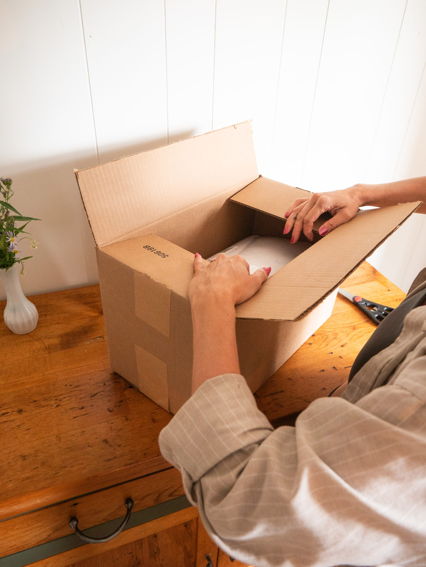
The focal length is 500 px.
Operator: Please determine how far apart the spot at pixel <241, 290> and the striped fabric sleeve at pixel <213, 426> are. Answer in a sentence.
Robot: The actual distance between the spot at pixel <241, 290> and the striped fabric sleeve at pixel <213, 426> is close to 8.1 inches.
Operator: Measure the straight-line distance from the spot at pixel <416, 475> to the spot at pixel <170, 262>. Answer in a sentence.
Robot: The vector from the spot at pixel <416, 475> to the spot at pixel <170, 262> has a length of 18.1 inches.
Operator: i need the depth for the spot at pixel <170, 262>
Tell me briefly.
Robot: The depth of the spot at pixel <170, 262> is 31.5 inches.
Operator: Give me the range from the camera to the striped fabric sleeve at pixel <213, 426>. Answer in a sentence.
Robot: The striped fabric sleeve at pixel <213, 426> sits 24.0 inches from the camera.
Operator: Say the depth of the spot at pixel <241, 290>. Answer in a sentence.
Robot: The distance between the lens and the spot at pixel <241, 290> is 28.5 inches.
Operator: Need depth of the spot at pixel <100, 438> from the camera. Answer in a sentence.
Robot: Measured from the camera, the spot at pixel <100, 438> is 32.8 inches away.
Operator: Is the separation between the spot at pixel <416, 475> and the camera under 10 inches?
Robot: no
